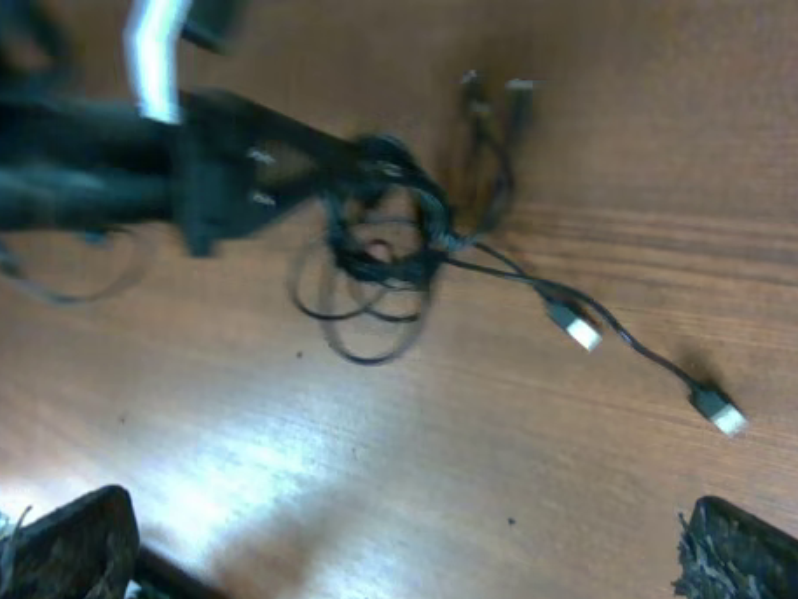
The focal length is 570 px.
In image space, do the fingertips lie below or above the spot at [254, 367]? Below
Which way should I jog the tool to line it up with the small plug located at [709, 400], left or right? Right
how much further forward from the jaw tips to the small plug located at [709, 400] 16.2 cm
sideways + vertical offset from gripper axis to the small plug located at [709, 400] Right 14.2 cm, down 8.2 cm
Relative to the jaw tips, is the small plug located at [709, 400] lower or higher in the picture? Higher
